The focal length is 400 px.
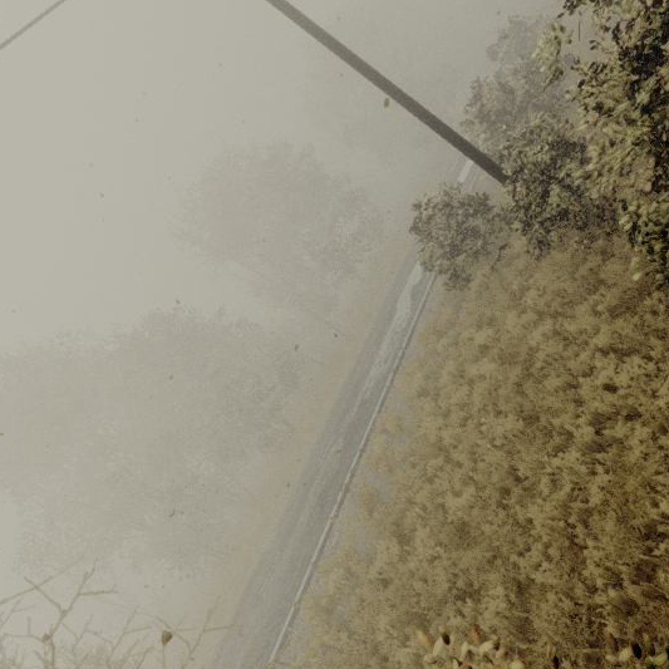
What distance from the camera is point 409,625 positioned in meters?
6.92

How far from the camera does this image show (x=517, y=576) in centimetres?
562

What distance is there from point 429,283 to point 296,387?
13.7m

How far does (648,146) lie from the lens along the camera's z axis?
4793 millimetres

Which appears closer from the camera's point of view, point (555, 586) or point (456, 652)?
point (555, 586)

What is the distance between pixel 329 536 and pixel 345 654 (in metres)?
4.80

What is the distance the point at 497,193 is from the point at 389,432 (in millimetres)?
11033

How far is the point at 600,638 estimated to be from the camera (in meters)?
4.23

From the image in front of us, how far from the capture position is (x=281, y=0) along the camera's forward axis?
8713 millimetres

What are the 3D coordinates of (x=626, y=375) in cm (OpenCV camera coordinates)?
(405, 57, 542)

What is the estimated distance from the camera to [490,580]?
5.69 meters

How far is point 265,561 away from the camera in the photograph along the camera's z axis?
648 inches

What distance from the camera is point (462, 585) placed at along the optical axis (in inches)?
252

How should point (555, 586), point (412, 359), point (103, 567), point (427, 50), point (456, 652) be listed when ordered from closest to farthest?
1. point (555, 586)
2. point (456, 652)
3. point (412, 359)
4. point (103, 567)
5. point (427, 50)

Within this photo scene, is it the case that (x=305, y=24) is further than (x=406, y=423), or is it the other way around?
(x=406, y=423)

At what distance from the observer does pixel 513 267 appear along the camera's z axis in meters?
11.1

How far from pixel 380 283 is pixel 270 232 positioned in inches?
506

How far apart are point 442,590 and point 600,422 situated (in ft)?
12.3

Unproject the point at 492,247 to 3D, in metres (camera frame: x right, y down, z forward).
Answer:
(5.39, -2.94, 13.56)

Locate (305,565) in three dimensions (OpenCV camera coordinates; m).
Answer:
(-0.89, 7.29, 12.56)

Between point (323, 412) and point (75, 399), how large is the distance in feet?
46.3

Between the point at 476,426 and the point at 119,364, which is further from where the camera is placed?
the point at 119,364

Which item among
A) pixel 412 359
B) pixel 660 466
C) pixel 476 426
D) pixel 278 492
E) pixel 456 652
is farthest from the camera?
pixel 278 492
